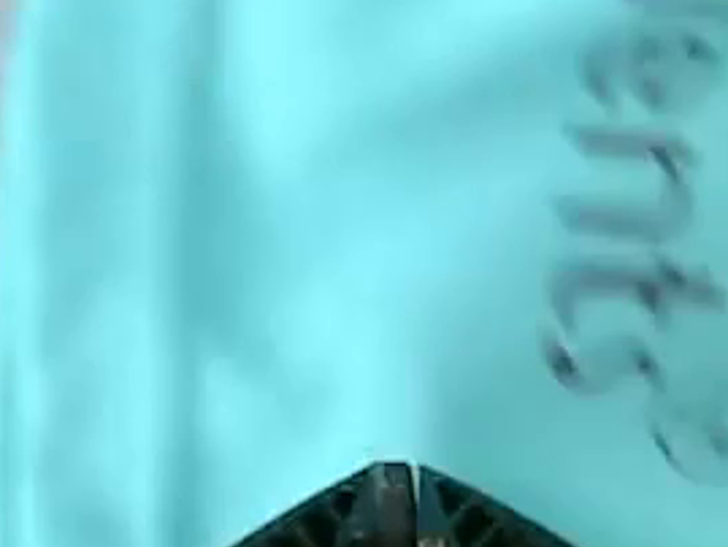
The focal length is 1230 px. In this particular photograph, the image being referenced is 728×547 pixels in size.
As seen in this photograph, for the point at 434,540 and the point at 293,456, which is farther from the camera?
the point at 293,456

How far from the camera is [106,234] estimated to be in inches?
5.54

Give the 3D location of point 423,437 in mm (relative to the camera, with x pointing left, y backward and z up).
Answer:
(-7, -138, -18)

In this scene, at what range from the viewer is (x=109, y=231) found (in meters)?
0.141

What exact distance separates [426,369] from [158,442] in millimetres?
32

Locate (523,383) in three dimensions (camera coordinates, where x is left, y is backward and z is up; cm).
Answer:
(-1.8, -13.7, -1.2)

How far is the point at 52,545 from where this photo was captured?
0.479 ft

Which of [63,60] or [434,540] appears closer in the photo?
[434,540]

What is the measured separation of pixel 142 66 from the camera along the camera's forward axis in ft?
0.451

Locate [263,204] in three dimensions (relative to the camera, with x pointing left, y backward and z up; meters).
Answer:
(0.011, -0.139, 0.008)

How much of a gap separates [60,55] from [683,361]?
7.7 cm

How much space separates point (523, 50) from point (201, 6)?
0.116ft

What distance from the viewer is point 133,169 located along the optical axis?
0.457 feet

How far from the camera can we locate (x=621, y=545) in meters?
0.138

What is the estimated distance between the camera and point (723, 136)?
133 mm

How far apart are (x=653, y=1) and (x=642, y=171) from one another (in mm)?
18

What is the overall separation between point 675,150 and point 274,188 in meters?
0.045

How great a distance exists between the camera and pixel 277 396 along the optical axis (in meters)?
0.141

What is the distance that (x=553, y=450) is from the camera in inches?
5.42

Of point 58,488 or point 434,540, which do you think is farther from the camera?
point 58,488
